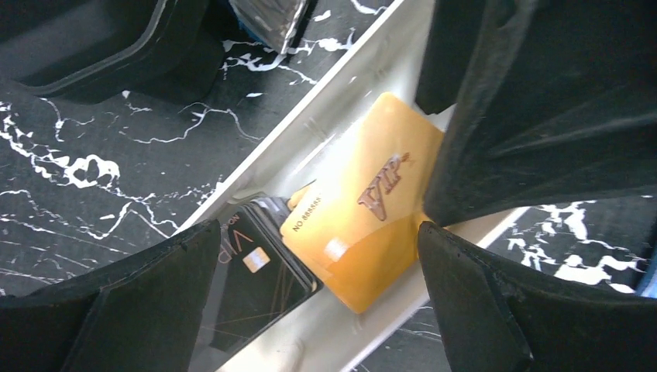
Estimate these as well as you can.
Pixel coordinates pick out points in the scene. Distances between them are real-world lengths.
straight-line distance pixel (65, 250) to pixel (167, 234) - 84 mm
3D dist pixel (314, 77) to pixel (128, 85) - 118 mm
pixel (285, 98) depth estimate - 226 mm
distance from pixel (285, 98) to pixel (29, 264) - 233 mm
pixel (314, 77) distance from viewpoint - 224 mm
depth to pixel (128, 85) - 139 mm
